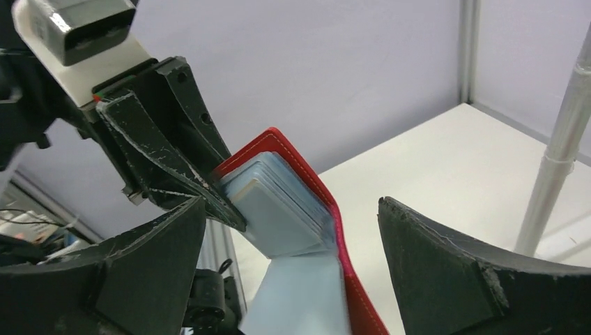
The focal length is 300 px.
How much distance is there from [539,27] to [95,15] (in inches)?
28.18

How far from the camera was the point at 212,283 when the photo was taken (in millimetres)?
485

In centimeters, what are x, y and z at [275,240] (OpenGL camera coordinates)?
(-1.3, -5.0, -21.2)

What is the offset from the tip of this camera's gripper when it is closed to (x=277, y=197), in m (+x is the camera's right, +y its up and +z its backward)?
(-0.008, 0.000, -0.026)

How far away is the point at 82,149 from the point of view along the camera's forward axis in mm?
612

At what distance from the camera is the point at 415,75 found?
0.75 meters

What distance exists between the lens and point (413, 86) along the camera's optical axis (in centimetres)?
76.5

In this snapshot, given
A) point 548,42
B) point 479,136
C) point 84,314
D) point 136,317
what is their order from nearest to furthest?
point 84,314 → point 136,317 → point 548,42 → point 479,136

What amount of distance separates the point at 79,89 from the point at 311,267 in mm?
180

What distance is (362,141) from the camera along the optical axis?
81.3 centimetres

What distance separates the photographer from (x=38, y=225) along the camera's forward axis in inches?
26.35

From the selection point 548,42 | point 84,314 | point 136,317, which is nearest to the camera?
point 84,314

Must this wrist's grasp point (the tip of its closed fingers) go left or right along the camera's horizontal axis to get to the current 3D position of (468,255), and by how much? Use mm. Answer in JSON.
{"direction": "right", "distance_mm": 47}

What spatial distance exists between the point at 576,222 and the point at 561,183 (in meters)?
0.25

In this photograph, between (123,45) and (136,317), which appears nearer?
(136,317)

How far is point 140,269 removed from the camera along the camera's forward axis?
86 mm

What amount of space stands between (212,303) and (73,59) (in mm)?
389

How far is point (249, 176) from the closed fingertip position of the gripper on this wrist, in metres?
0.04

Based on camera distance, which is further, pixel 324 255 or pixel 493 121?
pixel 493 121

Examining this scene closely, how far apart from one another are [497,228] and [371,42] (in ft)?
1.48

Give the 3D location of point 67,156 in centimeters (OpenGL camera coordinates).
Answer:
(-46.3, 2.4, -61.0)

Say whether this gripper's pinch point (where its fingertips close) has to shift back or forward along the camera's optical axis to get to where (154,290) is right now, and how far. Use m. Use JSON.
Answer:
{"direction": "back", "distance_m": 0.055}

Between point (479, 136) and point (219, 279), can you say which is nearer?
point (219, 279)

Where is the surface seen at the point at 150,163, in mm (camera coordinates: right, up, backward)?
(-103, 4, -216)

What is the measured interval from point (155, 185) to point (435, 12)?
2.321ft

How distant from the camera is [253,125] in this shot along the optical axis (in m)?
0.69

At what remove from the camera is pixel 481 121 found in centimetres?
73.1
